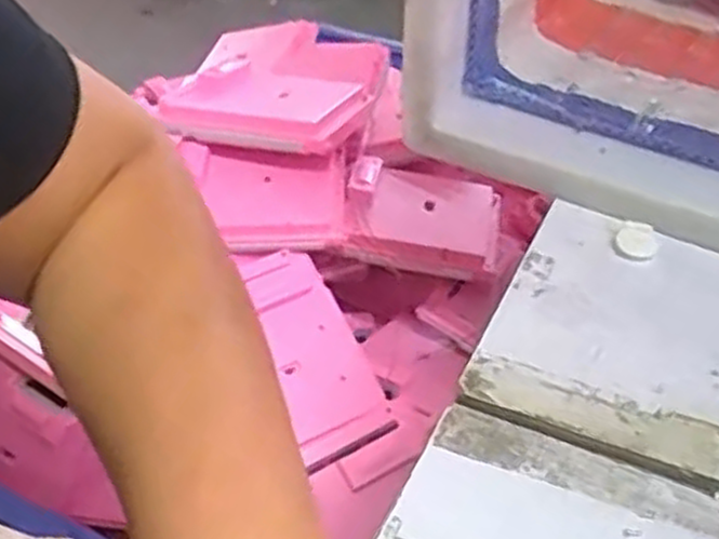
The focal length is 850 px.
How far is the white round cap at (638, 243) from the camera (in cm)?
46.1
